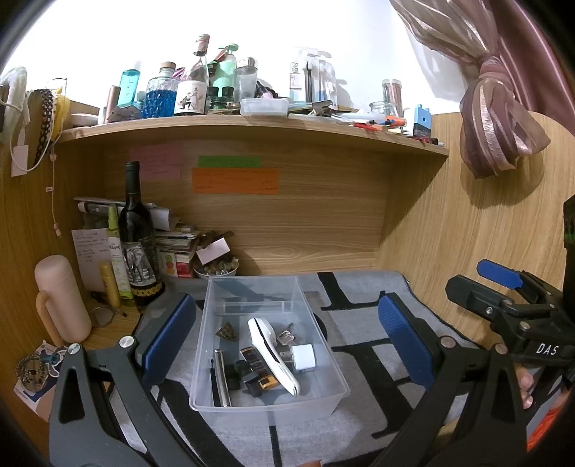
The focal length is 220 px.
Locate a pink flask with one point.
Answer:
(60, 301)

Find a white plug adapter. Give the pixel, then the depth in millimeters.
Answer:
(304, 357), 268 millimeters

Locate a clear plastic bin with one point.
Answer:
(323, 363)

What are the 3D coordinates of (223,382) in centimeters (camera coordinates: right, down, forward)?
(-8.4, 19.7, 23.2)

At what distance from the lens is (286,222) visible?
56.0cm

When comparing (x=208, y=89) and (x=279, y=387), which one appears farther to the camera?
(x=208, y=89)

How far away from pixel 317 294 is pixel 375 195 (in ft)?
1.034

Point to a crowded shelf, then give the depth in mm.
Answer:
[251,125], 277 mm

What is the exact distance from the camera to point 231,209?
0.521 m

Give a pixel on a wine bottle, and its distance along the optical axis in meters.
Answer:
(138, 244), 0.313 meters

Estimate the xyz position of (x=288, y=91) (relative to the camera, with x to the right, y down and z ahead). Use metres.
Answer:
(0.003, -0.321, 0.431)

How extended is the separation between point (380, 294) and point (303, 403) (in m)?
0.380

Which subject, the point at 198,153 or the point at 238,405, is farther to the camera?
the point at 198,153

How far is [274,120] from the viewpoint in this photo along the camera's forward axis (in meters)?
0.278

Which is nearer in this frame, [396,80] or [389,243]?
[396,80]

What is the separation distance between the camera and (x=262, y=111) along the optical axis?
0.259m

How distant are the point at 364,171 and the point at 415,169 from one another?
0.141 metres

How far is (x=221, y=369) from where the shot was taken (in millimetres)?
253

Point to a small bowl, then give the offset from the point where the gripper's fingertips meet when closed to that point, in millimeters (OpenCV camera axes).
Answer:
(215, 268), offset (-158, 44, 332)

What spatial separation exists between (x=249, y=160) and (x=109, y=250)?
37.3 centimetres

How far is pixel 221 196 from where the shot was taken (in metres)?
0.507

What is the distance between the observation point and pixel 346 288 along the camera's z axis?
0.506 m

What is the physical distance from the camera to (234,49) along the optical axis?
0.353 m
